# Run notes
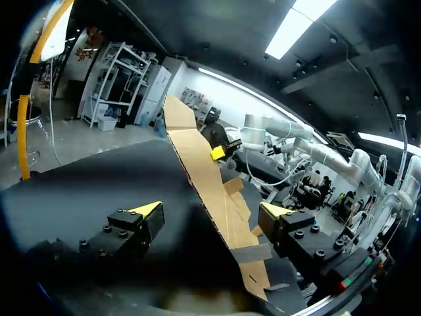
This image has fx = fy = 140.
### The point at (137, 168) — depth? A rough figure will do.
~0.4 metres

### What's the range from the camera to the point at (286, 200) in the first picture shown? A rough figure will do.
~1.9 metres

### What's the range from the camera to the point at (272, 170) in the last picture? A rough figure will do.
~1.7 metres

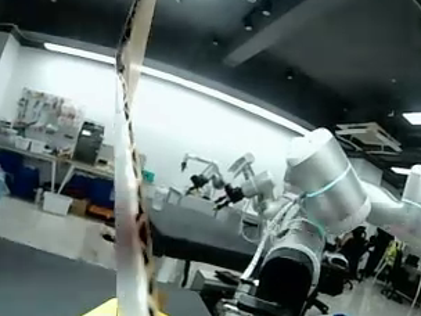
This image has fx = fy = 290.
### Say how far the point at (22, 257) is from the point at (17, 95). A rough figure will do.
~4.8 metres

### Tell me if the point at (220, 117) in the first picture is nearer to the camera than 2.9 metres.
no

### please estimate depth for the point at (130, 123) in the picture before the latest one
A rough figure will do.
~3.5 metres

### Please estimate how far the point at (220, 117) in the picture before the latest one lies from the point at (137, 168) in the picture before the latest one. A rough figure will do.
~4.7 metres

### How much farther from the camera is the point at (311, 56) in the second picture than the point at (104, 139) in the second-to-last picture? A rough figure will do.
2.1 metres

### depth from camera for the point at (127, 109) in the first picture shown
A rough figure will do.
~3.0 metres

